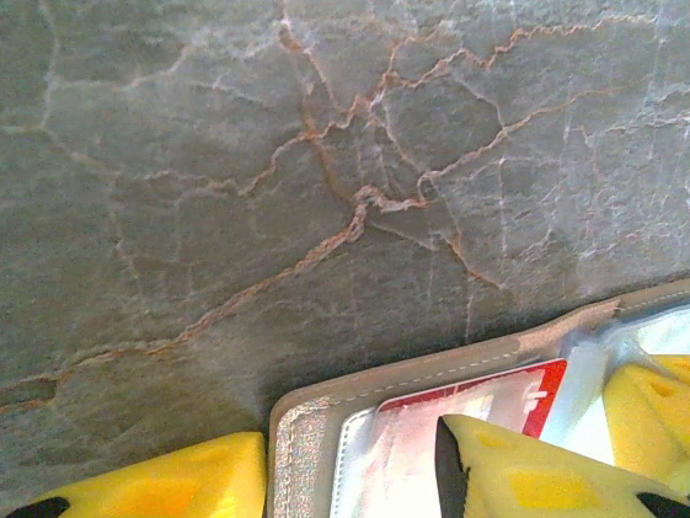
When you look at this photo, can you tell me which of the two, pixel (265, 174) or pixel (640, 378), is positioned farther away from the camera that took it?
A. pixel (640, 378) B. pixel (265, 174)
=> A. pixel (640, 378)
Work out which of pixel (4, 22) and pixel (383, 43) is closer to the camera.
A. pixel (383, 43) B. pixel (4, 22)
=> B. pixel (4, 22)
What's the length of the vector from pixel (265, 174) to pixel (523, 420)?
A. 0.029 m B. 0.063 m C. 0.043 m D. 0.093 m
=> D. 0.093 m
